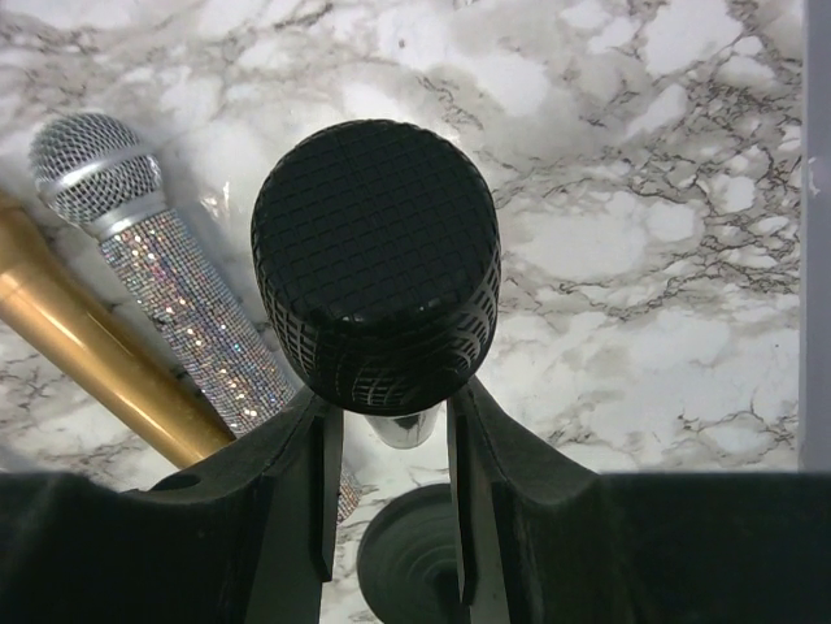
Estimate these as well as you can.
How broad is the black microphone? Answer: Around 4.2 centimetres across.
